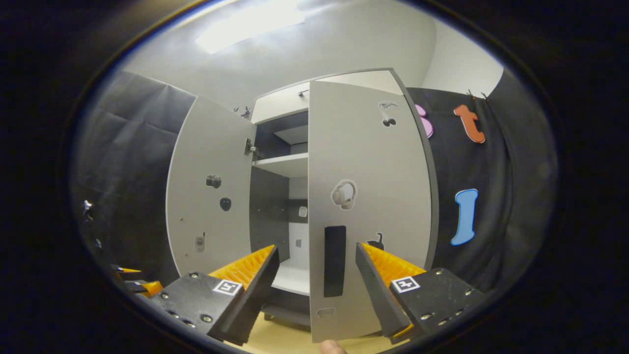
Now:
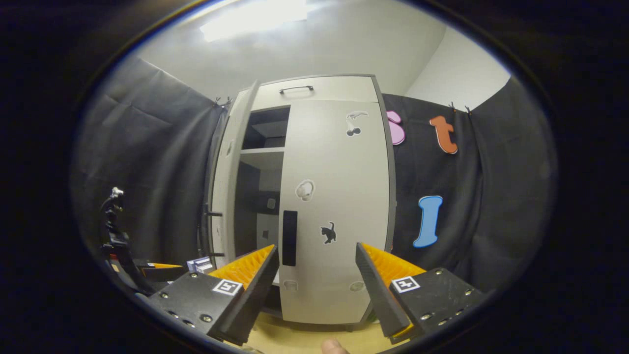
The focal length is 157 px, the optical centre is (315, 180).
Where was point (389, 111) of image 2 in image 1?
[414, 103]
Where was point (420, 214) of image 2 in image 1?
[457, 210]
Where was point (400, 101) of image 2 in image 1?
[420, 93]
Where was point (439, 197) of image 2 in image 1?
[474, 190]
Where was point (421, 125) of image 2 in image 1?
[447, 115]
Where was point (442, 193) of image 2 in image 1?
[476, 186]
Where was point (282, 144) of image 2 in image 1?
[305, 150]
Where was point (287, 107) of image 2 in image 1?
[306, 110]
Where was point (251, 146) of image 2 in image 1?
[277, 155]
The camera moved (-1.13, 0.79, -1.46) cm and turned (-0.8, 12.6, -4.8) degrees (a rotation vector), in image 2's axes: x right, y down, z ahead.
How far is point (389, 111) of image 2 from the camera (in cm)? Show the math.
In image 1: (414, 103)
Lens distortion: too large to triangulate
Depth ≈ 73.2 cm
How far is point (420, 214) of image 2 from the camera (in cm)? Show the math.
In image 1: (457, 210)
Lens distortion: too large to triangulate
Depth ≈ 65.8 cm
